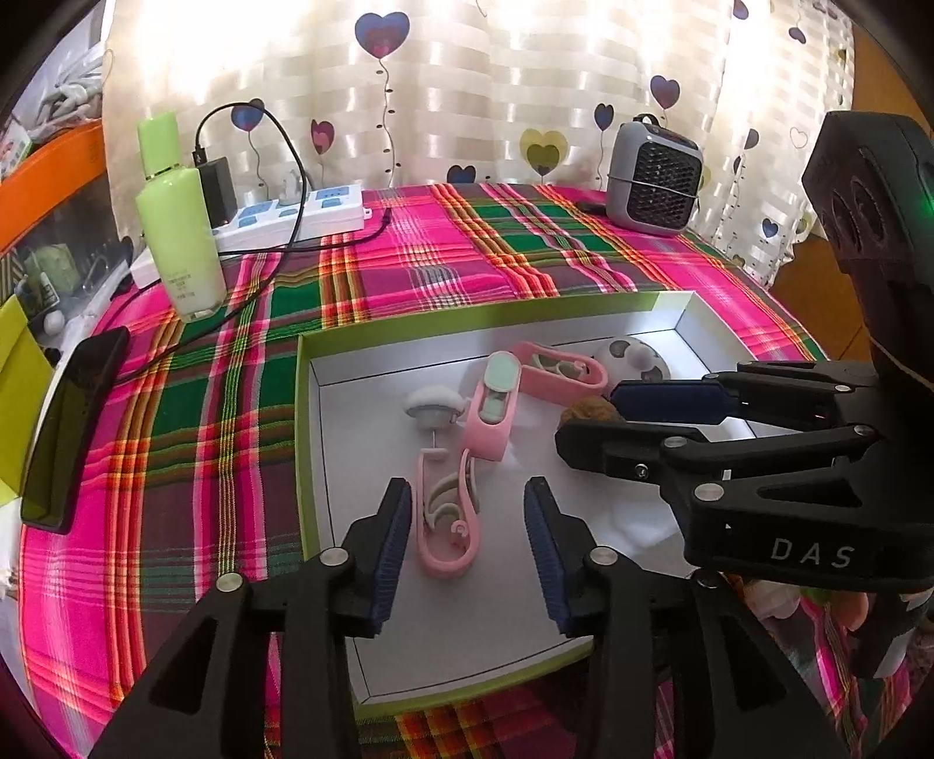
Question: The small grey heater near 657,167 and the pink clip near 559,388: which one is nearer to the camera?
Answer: The pink clip

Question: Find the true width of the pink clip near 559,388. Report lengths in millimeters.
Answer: Approximately 26 mm

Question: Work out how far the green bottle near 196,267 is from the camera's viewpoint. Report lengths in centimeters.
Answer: Approximately 17.9 cm

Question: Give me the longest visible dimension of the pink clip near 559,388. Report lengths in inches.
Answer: Approximately 1.6 in

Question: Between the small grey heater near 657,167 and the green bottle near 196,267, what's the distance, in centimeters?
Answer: Approximately 43.1 cm

